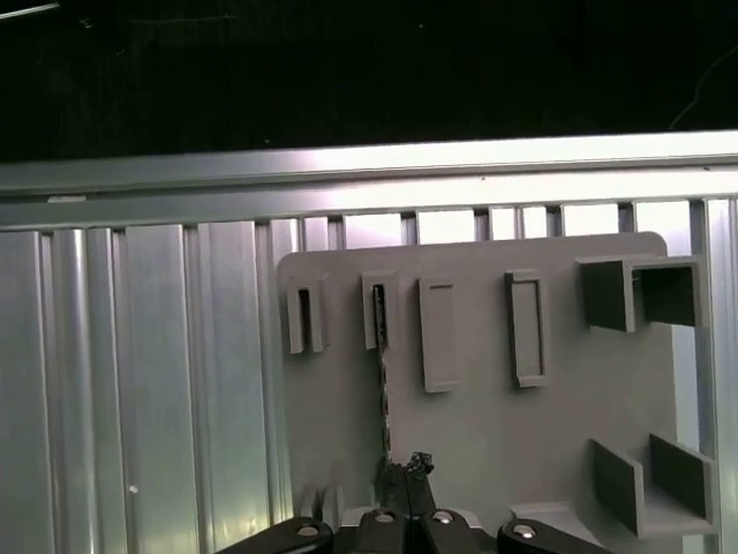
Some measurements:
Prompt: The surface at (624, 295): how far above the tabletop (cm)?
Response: 4.4 cm.

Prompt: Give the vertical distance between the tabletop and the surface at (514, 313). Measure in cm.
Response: 1.6 cm.

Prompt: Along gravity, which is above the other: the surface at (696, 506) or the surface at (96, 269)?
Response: The surface at (696, 506).

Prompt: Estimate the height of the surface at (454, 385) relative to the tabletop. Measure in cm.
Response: 1.8 cm.

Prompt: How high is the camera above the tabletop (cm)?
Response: 24.7 cm.

